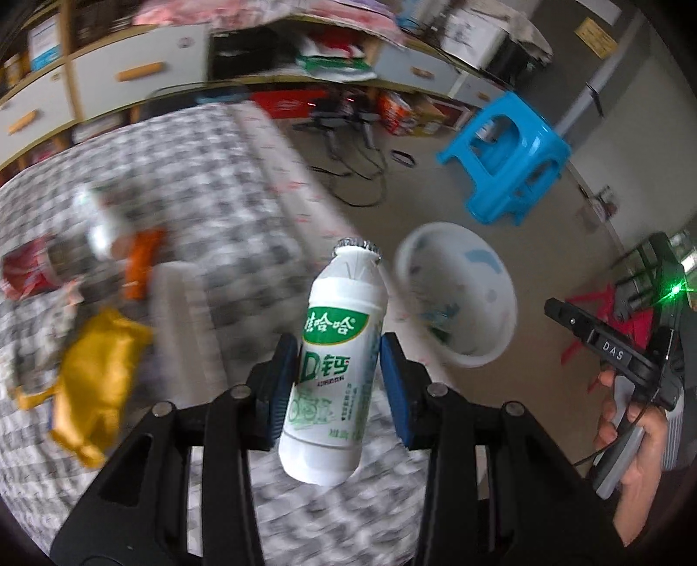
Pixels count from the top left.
- Which one is less deep in the scene, the quilted bed at (227, 174) or the orange wrapper at (142, 266)?
- The orange wrapper.
- Measure the white drink bottle at (336, 362) to the orange wrapper at (142, 266), straight line. No need to be exact.
- Approx. 182 millimetres.
- What's the length of the vector from the quilted bed at (227, 174) to the spot at pixel (128, 261)? No need to be exact.
- Approx. 138 millimetres.
- Need depth of the white trash bucket at (462, 344) from the camera. No need to be exact.
- Approx. 364 millimetres.
